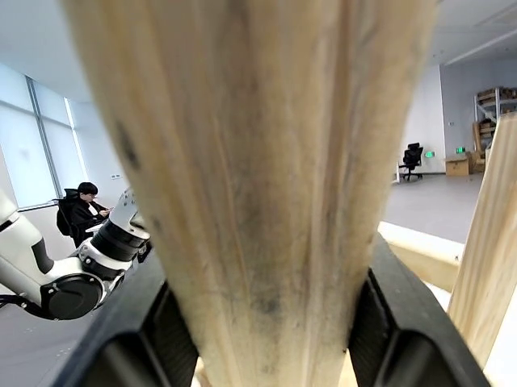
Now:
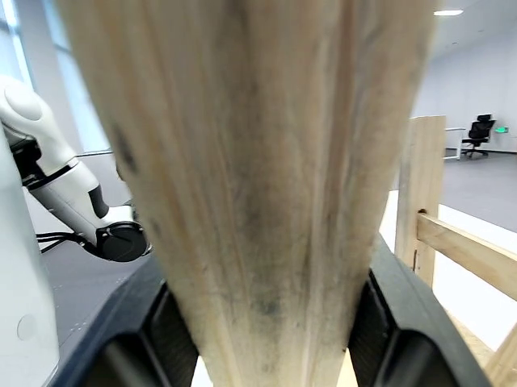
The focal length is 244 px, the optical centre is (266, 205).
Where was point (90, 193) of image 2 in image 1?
[33, 247]
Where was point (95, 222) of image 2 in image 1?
[39, 279]
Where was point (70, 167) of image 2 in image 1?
[11, 222]
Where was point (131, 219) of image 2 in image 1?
[79, 271]
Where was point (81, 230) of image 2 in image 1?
[23, 290]
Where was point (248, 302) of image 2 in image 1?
moved
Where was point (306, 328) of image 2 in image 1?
moved
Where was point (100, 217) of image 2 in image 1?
[45, 272]
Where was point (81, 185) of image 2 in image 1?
[23, 240]
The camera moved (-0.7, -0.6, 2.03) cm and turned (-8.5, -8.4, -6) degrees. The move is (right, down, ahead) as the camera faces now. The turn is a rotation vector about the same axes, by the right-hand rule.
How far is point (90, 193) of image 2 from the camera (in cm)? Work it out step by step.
Same point in image 1: (33, 247)
Lens distortion: small
With the camera's turn undone = (33, 247) rotated by (8.5, 8.4, 6) degrees = (94, 188)
Shift in y = 188 − 193 = -5 px, too small to triangulate
Estimated depth ≈ 33.8 cm
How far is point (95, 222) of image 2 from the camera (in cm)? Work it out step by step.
Same point in image 1: (39, 279)
Lens distortion: small
With the camera's turn undone = (39, 279) rotated by (8.5, 8.4, 6) degrees = (99, 216)
Shift in y = 216 − 222 = -6 px, too small to triangulate
Estimated depth ≈ 34.4 cm
